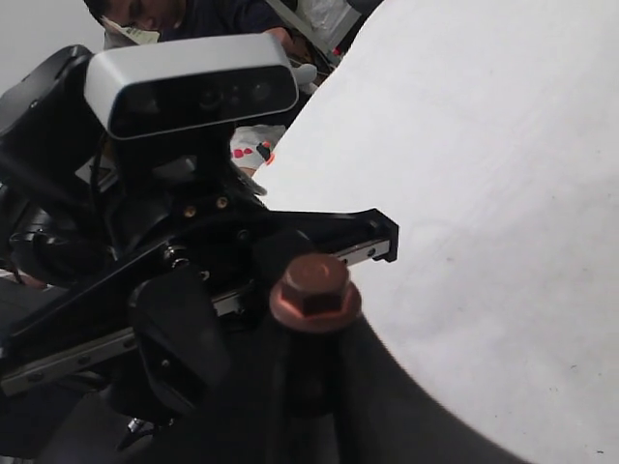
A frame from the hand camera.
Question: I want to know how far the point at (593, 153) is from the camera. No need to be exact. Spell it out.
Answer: Thirty-one centimetres

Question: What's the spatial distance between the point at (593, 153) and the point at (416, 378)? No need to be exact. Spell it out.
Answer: Nineteen centimetres

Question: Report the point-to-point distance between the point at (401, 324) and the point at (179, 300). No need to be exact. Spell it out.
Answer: Twenty-five centimetres

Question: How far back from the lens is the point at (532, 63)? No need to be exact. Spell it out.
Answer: Thirty-nine centimetres

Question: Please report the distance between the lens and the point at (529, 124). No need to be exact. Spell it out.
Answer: Thirty-six centimetres

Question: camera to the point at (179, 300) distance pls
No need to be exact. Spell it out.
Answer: Fourteen centimetres

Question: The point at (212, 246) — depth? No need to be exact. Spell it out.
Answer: Sixteen centimetres

